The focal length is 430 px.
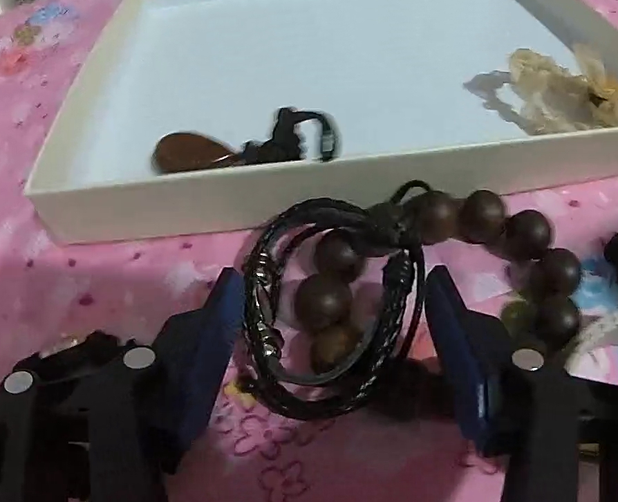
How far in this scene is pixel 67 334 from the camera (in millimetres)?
141

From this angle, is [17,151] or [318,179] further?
[17,151]

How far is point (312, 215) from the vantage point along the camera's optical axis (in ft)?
0.458

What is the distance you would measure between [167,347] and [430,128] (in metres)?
0.163

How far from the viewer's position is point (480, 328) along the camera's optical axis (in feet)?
0.287

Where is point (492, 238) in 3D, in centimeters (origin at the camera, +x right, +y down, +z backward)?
(6.9, -0.3, -15.1)

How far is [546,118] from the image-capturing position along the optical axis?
0.619 feet

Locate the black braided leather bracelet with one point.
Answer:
(334, 326)

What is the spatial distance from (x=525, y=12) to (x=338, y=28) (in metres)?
0.164

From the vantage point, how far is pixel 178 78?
232mm

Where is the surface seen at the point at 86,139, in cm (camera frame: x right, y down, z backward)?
(-11.3, -5.1, -18.9)

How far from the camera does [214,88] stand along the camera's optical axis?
0.223 metres

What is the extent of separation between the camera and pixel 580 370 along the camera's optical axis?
12.2 cm

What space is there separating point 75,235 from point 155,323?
54 millimetres

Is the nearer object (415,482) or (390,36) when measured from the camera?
(415,482)

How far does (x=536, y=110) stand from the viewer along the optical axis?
0.189m

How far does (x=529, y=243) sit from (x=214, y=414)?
0.123 meters

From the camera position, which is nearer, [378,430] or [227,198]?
[378,430]
